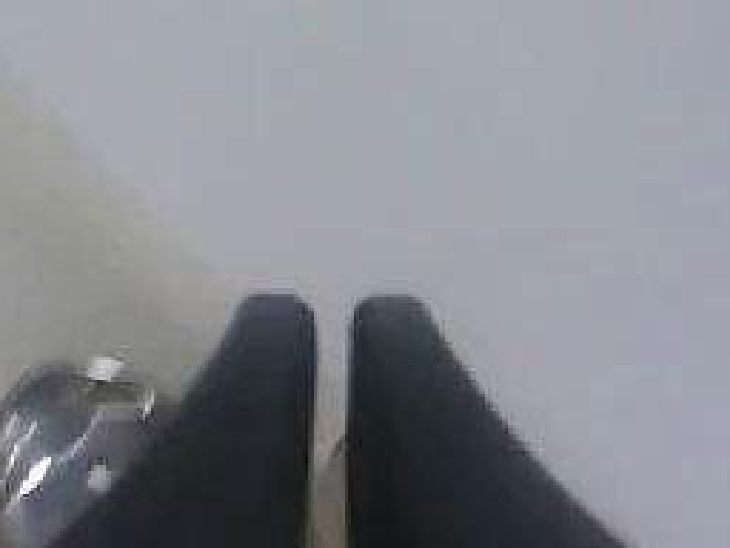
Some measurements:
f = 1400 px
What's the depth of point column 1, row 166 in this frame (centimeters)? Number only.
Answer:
65.8
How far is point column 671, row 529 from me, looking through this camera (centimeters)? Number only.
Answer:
78.2
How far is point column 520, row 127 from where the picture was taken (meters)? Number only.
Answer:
0.698
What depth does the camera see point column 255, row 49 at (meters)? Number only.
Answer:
0.683
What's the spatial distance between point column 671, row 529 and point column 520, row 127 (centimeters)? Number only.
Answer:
23.9
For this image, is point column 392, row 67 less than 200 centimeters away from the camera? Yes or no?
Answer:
yes
